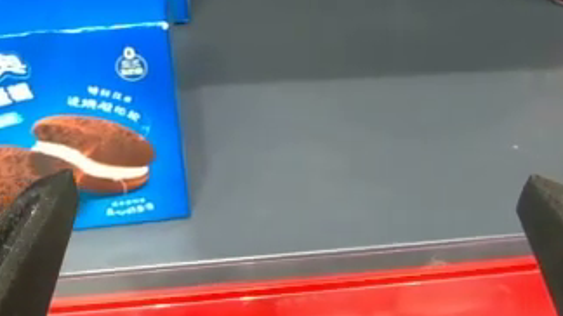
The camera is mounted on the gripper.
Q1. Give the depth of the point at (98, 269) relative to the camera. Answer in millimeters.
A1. 214 mm

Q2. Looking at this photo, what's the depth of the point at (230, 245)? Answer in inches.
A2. 8.9 in

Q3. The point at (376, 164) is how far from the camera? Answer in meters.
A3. 0.268 m

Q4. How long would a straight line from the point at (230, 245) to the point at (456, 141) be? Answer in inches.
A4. 5.0 in

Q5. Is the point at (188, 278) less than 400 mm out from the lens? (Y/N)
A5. Y

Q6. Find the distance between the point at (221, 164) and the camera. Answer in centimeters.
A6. 26.4 cm

